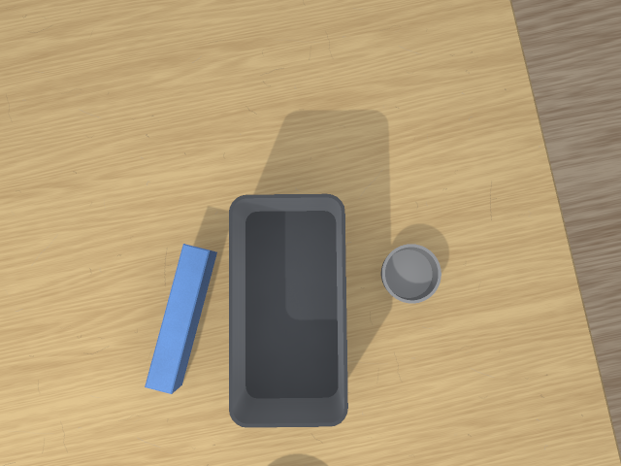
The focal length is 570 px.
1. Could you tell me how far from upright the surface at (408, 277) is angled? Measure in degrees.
90
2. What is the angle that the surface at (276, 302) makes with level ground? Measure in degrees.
0
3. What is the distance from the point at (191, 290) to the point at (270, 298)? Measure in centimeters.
5
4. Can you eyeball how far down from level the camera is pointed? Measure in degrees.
86
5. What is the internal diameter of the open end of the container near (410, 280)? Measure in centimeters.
3
